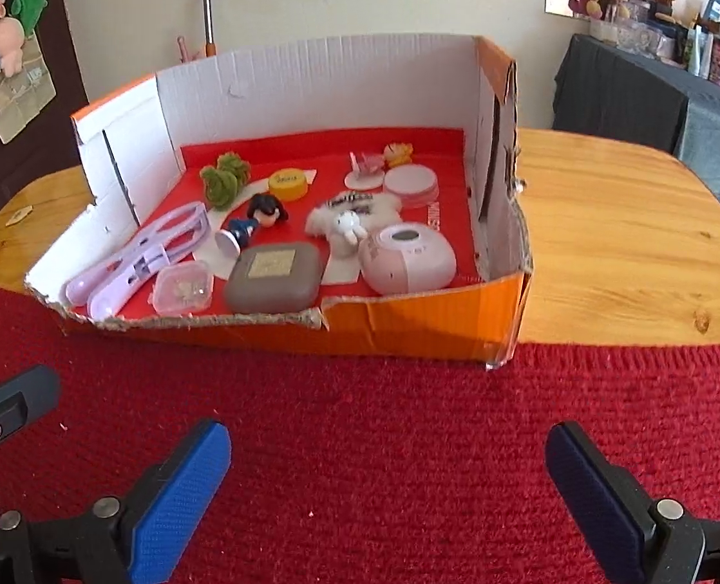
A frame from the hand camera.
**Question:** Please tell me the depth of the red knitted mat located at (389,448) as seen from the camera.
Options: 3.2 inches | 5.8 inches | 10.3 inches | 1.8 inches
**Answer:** 5.8 inches

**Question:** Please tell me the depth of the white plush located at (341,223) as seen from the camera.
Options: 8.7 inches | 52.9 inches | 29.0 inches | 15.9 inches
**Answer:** 8.7 inches

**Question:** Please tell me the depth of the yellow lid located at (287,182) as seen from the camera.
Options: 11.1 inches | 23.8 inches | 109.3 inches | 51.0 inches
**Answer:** 11.1 inches

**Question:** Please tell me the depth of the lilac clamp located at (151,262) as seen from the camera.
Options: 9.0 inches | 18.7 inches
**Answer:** 9.0 inches

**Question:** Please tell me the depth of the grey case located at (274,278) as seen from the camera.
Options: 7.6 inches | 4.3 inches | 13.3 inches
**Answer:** 7.6 inches

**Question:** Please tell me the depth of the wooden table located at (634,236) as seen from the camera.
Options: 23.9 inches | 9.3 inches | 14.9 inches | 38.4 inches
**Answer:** 9.3 inches

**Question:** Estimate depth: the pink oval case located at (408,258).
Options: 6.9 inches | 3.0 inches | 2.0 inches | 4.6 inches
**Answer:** 6.9 inches

